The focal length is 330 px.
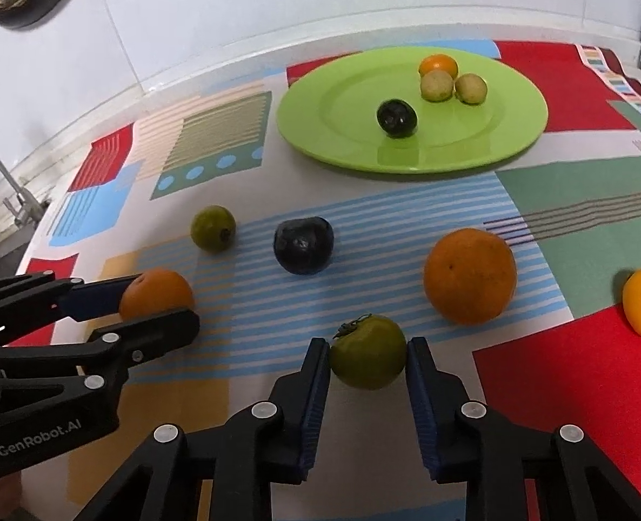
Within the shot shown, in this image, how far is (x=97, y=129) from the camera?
0.35m

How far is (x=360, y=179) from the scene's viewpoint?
0.21 metres

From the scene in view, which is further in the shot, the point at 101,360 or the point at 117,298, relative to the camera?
the point at 117,298

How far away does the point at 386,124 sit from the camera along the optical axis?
8.23 inches

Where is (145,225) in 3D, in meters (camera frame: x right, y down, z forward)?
(-0.140, -0.027, 0.237)

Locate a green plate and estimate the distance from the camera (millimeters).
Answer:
(498, 124), 198 millimeters

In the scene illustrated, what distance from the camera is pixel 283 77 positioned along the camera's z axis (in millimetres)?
316

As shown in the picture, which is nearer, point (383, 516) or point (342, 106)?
point (383, 516)

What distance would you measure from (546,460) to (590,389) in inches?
3.14

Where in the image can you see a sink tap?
[27, 205]

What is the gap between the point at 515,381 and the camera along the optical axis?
0.11m

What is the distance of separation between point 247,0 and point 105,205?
0.26m

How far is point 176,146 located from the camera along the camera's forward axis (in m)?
0.30

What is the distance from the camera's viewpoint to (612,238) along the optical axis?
0.14m

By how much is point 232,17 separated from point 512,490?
414mm

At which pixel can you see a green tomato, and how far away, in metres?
[368,358], 0.107 metres

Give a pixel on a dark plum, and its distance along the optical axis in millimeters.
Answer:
[396, 117], 202 millimeters

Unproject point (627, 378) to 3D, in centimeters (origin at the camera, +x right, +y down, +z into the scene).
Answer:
(13.6, 5.5, 9.5)

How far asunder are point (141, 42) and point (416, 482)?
0.46 meters

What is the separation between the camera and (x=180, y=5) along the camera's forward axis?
0.26 m

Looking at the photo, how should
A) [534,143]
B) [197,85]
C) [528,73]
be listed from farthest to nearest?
[197,85] > [528,73] > [534,143]
